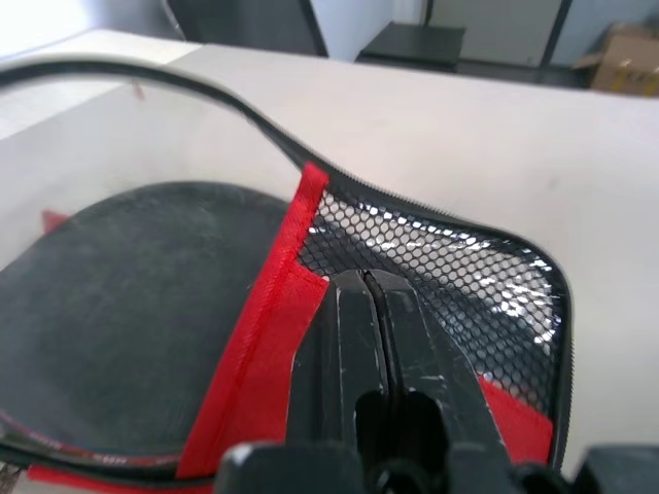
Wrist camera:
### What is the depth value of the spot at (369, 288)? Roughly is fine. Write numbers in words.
eight centimetres

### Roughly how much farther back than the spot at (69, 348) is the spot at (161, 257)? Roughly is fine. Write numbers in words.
four centimetres

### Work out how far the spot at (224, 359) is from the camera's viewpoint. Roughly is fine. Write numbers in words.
twelve centimetres

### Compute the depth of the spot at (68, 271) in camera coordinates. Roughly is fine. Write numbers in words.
twenty-one centimetres

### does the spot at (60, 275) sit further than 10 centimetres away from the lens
yep

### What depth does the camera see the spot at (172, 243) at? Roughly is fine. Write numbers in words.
twenty-two centimetres

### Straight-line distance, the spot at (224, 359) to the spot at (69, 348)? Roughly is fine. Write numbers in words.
nine centimetres

